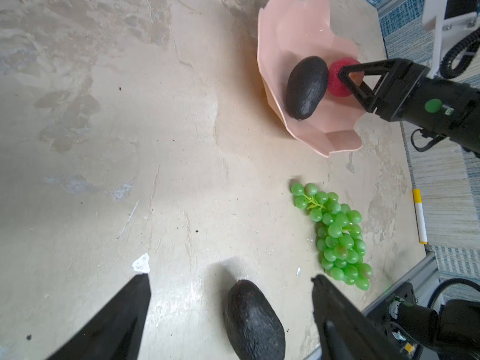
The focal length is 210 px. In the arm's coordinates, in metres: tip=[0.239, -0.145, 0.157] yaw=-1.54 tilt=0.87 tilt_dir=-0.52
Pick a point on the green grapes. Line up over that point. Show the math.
Green grapes: at (337, 236)
Spot straight below the gripper: (159, 252)
Gap right in the picture ≈ 0.243 m
Gap up in the picture ≈ 0.010 m
Picture right, in the arm's axes = (cos(yaw), sin(yaw)) = (cos(-1.54), sin(-1.54)) = (0.031, -1.000)
Picture up, in the arm's axes = (-sin(yaw), cos(yaw)) = (1.000, 0.031)
Move = gap right × picture right + gap up × picture up = 0.243 × (0.031, -1.000) + 0.010 × (1.000, 0.031) = (0.018, -0.243) m
New position = tip + move = (0.239, -0.145) + (0.018, -0.243) = (0.257, -0.388) m
Distance to move = √(0.018² + (-0.243)²) = 0.244 m
Already lined up (within 0.02 m)? 0.244 ≥ 0.02, so no
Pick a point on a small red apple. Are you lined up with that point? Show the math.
Small red apple: at (336, 85)
Spot straight below the gripper: (159, 252)
Gap right in the picture ≈ 0.241 m
Gap up in the picture ≈ 0.226 m
Picture right, in the arm's axes = (cos(yaw), sin(yaw)) = (cos(-1.54), sin(-1.54)) = (0.031, -1.000)
Picture up, in the arm's axes = (-sin(yaw), cos(yaw)) = (1.000, 0.031)
Move = gap right × picture right + gap up × picture up = 0.241 × (0.031, -1.000) + 0.226 × (1.000, 0.031) = (0.233, -0.234) m
New position = tip + move = (0.239, -0.145) + (0.233, -0.234) = (0.472, -0.379) m
Distance to move = √(0.233² + (-0.234)²) = 0.330 m
Lined up (within 0.02 m)? 0.330 ≥ 0.02, so no
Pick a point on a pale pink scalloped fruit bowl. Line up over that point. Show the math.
Pale pink scalloped fruit bowl: at (294, 24)
Spot straight below the gripper: (159, 252)
Gap right in the picture ≈ 0.181 m
Gap up in the picture ≈ 0.325 m
Picture right, in the arm's axes = (cos(yaw), sin(yaw)) = (cos(-1.54), sin(-1.54)) = (0.031, -1.000)
Picture up, in the arm's axes = (-sin(yaw), cos(yaw)) = (1.000, 0.031)
Move = gap right × picture right + gap up × picture up = 0.181 × (0.031, -1.000) + 0.325 × (1.000, 0.031) = (0.331, -0.171) m
New position = tip + move = (0.239, -0.145) + (0.331, -0.171) = (0.570, -0.316) m
Distance to move = √(0.331² + (-0.171)²) = 0.373 m
Already lined up (within 0.02 m)? 0.373 ≥ 0.02, so no
